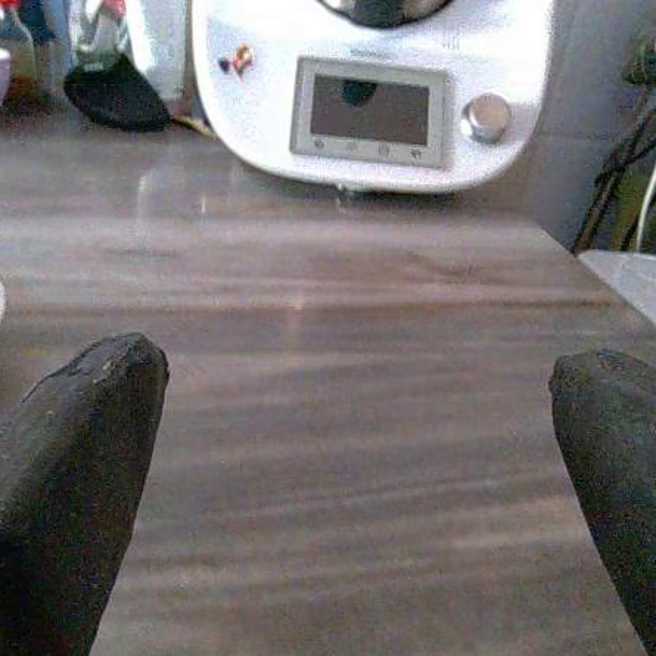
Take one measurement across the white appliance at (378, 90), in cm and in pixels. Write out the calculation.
Real size ≈ 27.0 cm
Opposite edges: (199, 90), (544, 90)
Size in pixels = 544 − 199 = 345 px
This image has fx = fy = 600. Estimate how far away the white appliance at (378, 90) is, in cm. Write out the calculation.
Distance = focal length × real size / size in pixels = 600 × 27.0 / 345 = 47.0 cm
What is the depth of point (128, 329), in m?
0.266
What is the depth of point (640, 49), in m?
0.626
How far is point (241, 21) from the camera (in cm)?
46.9
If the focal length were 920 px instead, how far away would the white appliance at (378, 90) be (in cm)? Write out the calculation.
Distance = focal length × real size / size in pixels = 920 × 27.0 / 345 = 72.0 cm
